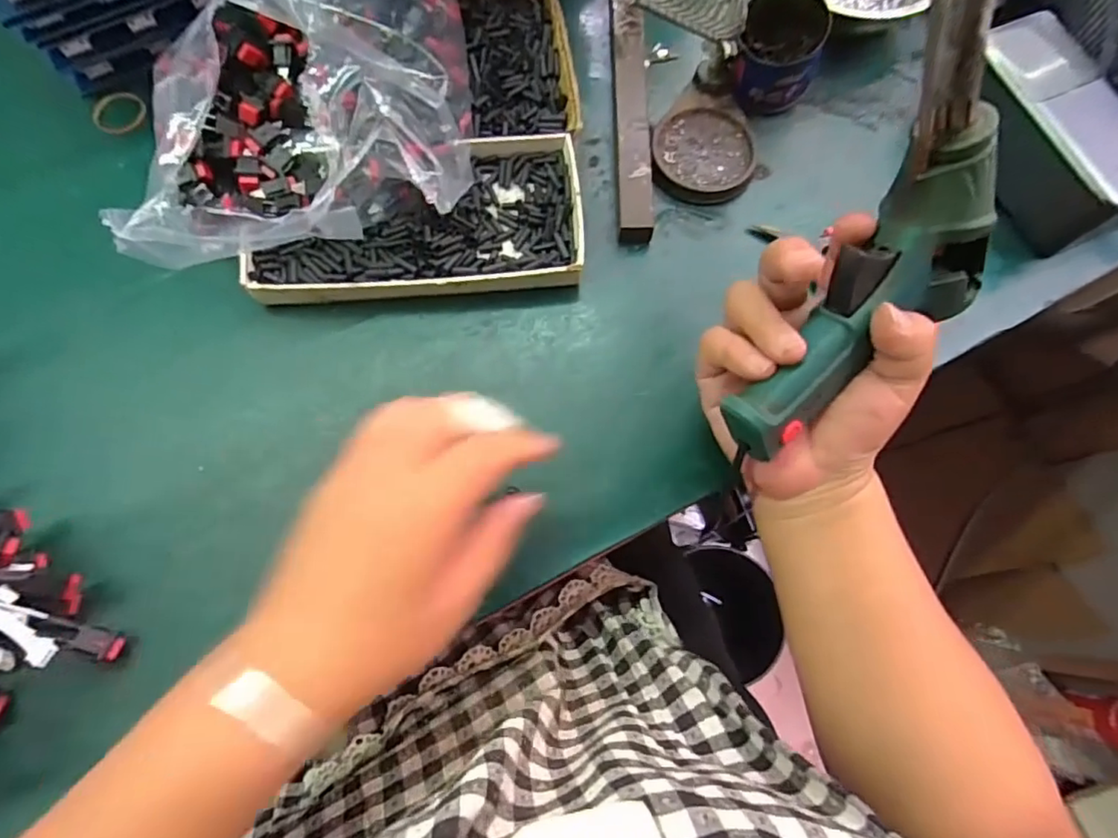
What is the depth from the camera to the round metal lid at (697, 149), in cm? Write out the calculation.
Edge pixels: (652, 155), (754, 155)
True size across the view: about 6.5 cm
Size in the image = 754 - 652 = 102 px
Focal length: about 580 px
Depth = focal length * true size / size in the image = 580 * 6.5 / 102 = 37.0 cm
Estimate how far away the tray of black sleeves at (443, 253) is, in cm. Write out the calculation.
Edge pixels: (239, 255), (585, 231)
True size across the view: about 20.4 cm
Size in the image = sqrt((585 - 239)^2 + (255 - 231)^2) = 347 px
Depth = focal length * true size / size in the image = 580 * 20.4 / 347 = 34.1 cm
